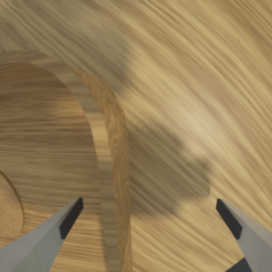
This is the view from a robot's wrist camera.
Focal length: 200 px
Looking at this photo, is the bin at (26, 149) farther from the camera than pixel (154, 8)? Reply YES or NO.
YES.
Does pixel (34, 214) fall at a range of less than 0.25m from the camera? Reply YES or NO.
YES.
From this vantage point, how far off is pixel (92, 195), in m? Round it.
Approx. 0.15m.
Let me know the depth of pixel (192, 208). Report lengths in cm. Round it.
Approx. 15cm.
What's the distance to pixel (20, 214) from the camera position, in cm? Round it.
Approx. 16cm.
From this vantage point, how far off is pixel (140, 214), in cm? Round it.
Approx. 15cm.
